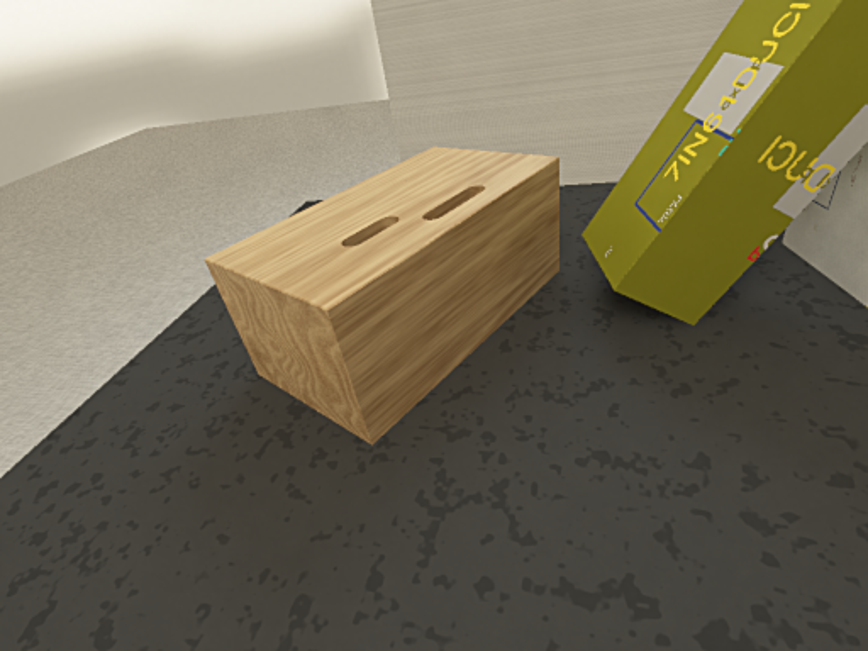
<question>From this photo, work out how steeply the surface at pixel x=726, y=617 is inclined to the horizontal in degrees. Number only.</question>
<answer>0</answer>
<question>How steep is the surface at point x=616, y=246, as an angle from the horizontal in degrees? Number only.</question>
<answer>56</answer>
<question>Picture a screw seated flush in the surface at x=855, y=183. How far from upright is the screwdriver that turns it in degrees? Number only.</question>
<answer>90</answer>
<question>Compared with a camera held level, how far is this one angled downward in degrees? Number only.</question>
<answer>35</answer>
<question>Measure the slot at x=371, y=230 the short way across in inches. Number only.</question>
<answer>0.4</answer>
